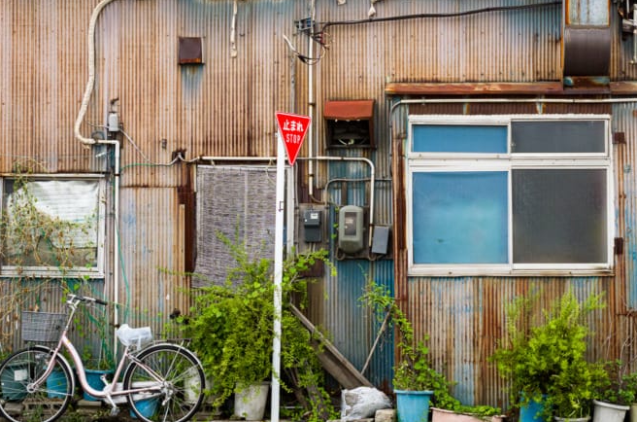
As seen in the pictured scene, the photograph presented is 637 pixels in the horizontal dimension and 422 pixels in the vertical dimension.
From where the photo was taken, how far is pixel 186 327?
33.3 ft

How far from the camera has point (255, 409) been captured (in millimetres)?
10083

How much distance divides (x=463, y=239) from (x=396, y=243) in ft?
2.57

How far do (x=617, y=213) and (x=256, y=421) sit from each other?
15.3ft

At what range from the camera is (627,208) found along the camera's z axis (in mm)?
9966

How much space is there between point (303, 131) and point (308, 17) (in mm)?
1601

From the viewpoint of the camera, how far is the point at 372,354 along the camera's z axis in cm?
1041

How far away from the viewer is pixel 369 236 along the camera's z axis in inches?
411

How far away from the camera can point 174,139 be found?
1074 centimetres

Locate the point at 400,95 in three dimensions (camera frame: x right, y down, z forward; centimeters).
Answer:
(94, -132, 1009)

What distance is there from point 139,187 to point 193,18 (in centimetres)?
213

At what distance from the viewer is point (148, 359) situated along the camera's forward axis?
10.3 m

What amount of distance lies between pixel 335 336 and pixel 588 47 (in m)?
4.44

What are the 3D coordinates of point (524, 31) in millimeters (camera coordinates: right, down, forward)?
(2489, -2158, 10485)

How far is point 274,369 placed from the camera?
9732mm

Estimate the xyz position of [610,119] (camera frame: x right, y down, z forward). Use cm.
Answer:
(334, -105, 997)

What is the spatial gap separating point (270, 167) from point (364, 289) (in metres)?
1.82

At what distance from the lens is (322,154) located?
10.6 metres
